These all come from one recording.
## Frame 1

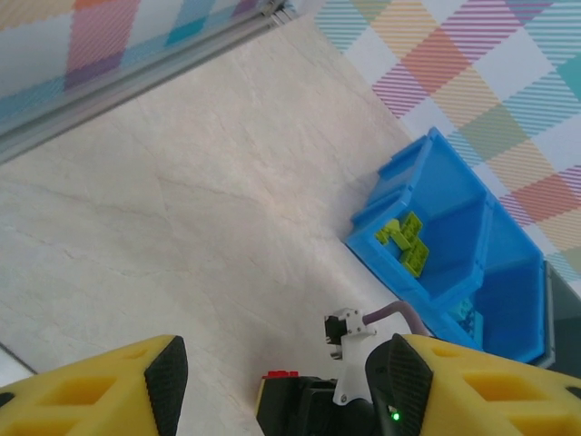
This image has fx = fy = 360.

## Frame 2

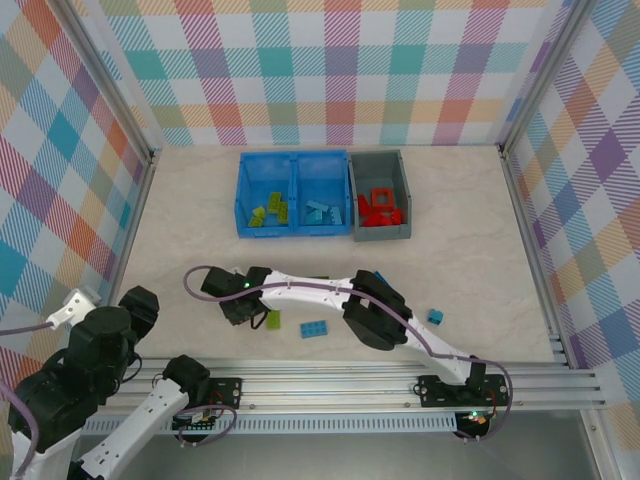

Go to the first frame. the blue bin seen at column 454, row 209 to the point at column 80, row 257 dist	56.6 centimetres
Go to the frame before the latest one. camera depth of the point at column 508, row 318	56.0 centimetres
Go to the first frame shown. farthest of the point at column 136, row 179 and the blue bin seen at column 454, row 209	the blue bin seen at column 454, row 209
